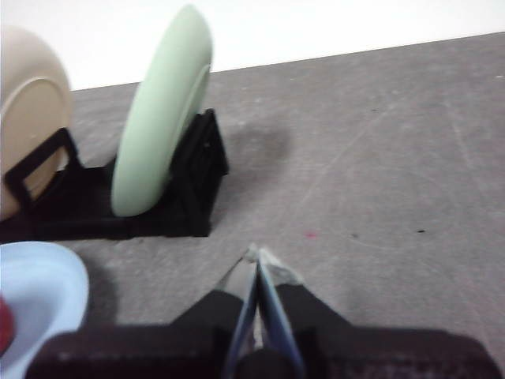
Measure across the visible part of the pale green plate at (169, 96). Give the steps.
Actual size ≈ 17.3 cm
Edge pixels: (118, 216), (203, 18)
Size in the image = √((203 - 118)² + (216 - 18)²) = 215 px
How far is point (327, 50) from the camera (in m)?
0.705
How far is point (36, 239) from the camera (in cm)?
36.0
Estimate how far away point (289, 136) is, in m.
0.463
